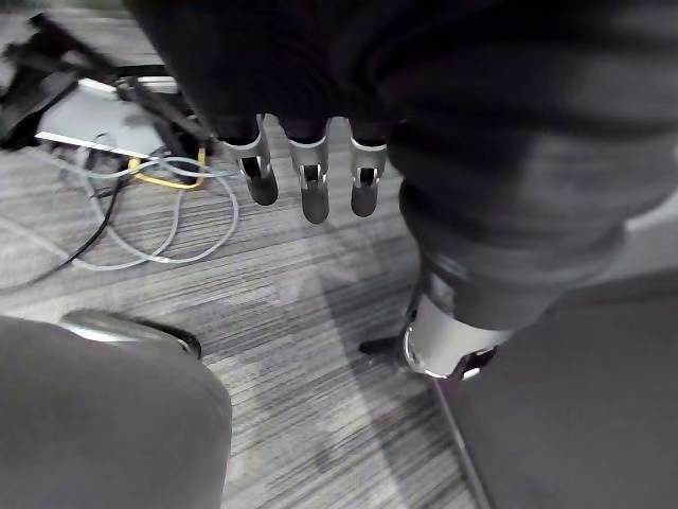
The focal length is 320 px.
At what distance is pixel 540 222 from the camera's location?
0.055 metres

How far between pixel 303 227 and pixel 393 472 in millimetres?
467

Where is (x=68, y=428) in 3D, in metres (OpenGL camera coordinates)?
(-0.112, -0.066, -0.128)

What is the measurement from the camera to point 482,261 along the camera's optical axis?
6.5 centimetres

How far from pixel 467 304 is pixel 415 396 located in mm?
580

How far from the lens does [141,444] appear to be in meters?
0.151

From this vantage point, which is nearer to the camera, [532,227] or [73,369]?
[532,227]

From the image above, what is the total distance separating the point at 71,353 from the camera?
0.156m

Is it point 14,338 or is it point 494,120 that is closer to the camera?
point 494,120

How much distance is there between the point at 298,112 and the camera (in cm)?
8.2

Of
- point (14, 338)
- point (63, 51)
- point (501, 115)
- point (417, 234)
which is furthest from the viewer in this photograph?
point (63, 51)

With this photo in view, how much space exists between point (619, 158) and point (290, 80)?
0.207 feet

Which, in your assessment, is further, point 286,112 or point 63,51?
point 63,51

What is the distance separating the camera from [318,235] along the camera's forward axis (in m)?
0.632

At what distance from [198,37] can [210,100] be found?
0.019 metres

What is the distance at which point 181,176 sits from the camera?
546mm

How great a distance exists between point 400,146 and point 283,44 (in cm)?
2.9

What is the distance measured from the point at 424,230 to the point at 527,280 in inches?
0.89

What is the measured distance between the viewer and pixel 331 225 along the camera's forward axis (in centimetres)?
65.0

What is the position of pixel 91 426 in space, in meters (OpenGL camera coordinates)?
(-0.109, -0.069, -0.136)

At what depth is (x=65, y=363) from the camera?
0.486 ft

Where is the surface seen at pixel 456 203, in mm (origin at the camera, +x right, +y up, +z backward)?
(21, 12, -62)

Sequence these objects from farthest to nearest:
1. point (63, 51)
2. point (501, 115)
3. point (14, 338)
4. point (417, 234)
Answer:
point (63, 51) → point (14, 338) → point (417, 234) → point (501, 115)
